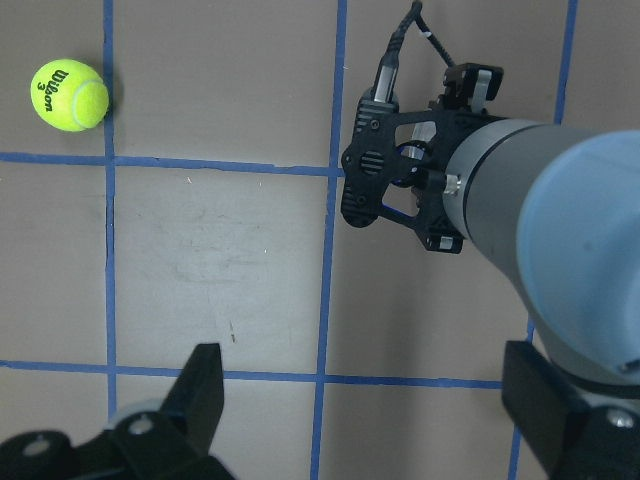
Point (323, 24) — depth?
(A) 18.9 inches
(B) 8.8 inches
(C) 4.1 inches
A

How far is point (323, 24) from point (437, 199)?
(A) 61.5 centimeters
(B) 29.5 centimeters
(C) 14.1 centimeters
B

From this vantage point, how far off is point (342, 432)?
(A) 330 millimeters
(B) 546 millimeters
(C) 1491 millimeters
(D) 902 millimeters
B

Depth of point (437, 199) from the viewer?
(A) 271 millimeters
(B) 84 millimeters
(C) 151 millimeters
A

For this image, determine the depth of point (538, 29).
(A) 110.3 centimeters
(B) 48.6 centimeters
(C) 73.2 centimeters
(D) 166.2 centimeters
B

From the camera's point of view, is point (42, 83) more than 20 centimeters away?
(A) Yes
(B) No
A

